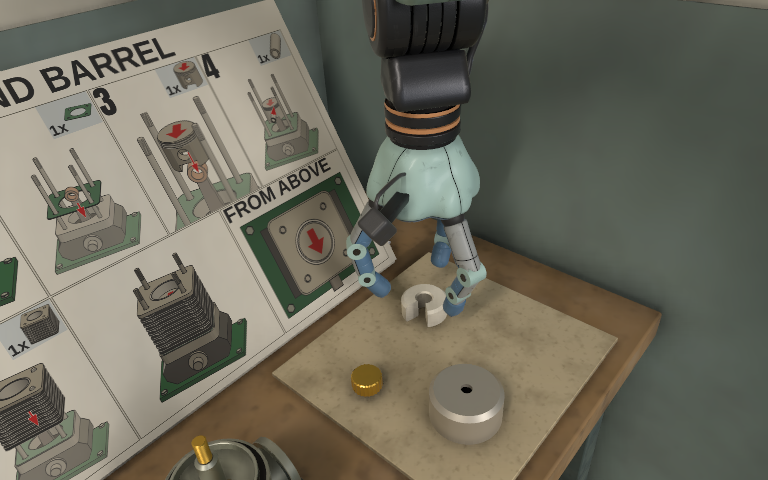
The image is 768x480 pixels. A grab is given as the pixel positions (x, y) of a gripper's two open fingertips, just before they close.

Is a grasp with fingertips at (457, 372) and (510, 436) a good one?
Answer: Yes

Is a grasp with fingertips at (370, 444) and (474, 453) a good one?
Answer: No

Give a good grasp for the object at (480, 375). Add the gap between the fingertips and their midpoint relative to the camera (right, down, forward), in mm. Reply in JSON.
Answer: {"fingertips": [[416, 405], [516, 414]], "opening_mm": 79, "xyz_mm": [66, 136, 461]}

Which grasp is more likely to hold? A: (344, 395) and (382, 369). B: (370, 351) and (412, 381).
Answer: A

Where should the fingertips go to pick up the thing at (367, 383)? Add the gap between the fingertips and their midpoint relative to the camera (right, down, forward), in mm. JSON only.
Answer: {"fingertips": [[339, 389], [394, 382]], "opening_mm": 47, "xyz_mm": [-14, 125, 490]}

